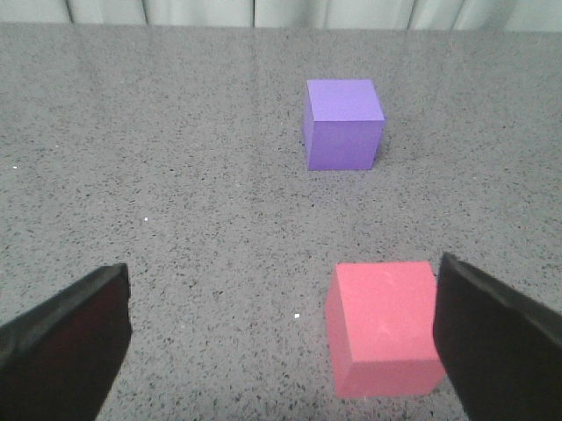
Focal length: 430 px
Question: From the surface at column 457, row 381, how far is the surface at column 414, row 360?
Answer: about 15.4 centimeters

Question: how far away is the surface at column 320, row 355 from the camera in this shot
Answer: about 29.1 centimeters

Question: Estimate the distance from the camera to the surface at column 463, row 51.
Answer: about 56.3 centimeters

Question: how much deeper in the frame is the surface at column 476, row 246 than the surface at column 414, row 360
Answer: about 12.5 centimeters

